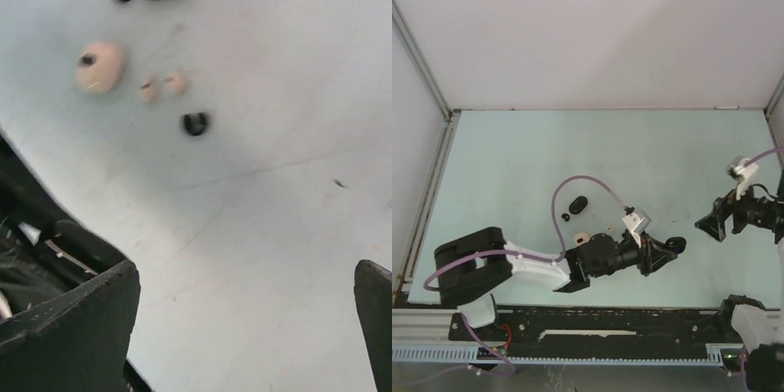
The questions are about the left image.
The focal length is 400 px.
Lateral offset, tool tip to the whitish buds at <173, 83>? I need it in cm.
7.4 cm to the left to line up with the whitish buds at <173, 83>.

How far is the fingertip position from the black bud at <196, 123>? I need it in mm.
Around 269 mm, I'd say.

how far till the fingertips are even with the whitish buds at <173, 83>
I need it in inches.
Still 11.2 in.

